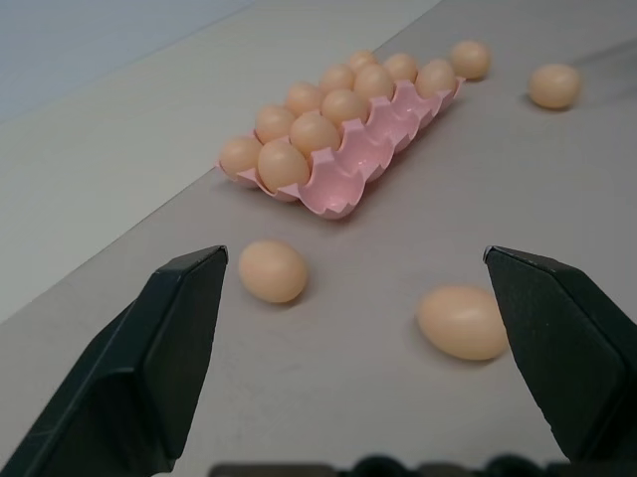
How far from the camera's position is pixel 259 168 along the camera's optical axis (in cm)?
31.1

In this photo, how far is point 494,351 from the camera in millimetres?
196

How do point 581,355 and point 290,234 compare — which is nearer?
point 581,355

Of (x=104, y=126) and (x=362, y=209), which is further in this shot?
(x=104, y=126)

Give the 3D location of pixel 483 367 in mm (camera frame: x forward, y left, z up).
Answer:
(203, -86, -66)

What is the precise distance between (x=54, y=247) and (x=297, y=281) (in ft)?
0.761

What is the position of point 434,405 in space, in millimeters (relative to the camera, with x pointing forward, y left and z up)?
(193, -57, -82)

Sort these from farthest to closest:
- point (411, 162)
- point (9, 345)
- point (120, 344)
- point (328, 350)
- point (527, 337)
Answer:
point (411, 162) → point (9, 345) → point (328, 350) → point (527, 337) → point (120, 344)

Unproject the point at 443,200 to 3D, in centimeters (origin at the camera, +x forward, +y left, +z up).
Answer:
(30.5, -9.8, 3.1)

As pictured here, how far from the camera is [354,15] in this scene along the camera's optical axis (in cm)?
66.8

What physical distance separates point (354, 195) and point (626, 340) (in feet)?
0.802

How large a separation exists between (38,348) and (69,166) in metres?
0.253

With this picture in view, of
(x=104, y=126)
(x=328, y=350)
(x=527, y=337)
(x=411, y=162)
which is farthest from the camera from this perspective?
(x=104, y=126)

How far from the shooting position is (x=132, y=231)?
33.3cm

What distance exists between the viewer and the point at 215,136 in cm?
43.2

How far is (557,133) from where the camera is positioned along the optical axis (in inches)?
13.57

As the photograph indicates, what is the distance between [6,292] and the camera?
0.300 metres

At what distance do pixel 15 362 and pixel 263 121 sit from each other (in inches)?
10.18

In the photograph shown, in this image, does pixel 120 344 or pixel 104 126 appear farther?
pixel 104 126

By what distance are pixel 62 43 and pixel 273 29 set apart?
1.080 feet

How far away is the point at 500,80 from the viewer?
42.8cm

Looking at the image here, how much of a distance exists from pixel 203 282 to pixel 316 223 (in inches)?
8.82

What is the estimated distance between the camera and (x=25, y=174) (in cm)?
43.6
